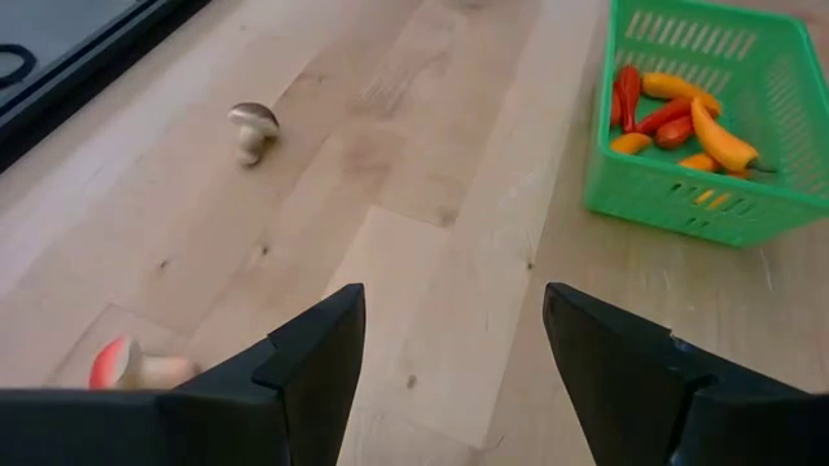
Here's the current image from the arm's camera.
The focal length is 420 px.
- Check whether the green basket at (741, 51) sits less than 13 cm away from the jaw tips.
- no
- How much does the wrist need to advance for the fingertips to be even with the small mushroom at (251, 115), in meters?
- 0.149 m
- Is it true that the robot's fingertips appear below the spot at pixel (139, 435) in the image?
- no
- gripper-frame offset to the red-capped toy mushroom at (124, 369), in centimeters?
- left by 12.5 cm, down by 4.9 cm, forward by 3.9 cm
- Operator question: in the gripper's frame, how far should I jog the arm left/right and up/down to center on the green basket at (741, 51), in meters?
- right by 0.196 m, up by 0.077 m
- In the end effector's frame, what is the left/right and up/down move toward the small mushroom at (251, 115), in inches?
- left by 4.1 in, up by 1.5 in
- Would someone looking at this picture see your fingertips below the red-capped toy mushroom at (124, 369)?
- no
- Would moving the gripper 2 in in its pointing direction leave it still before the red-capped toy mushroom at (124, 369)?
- no
